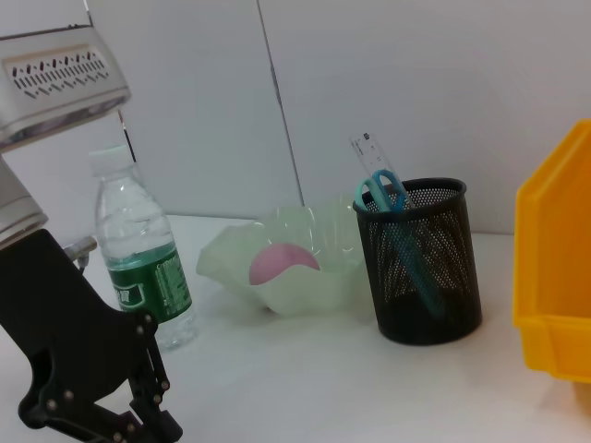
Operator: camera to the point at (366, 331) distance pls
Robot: 0.452 m
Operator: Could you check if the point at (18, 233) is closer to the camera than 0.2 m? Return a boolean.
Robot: False
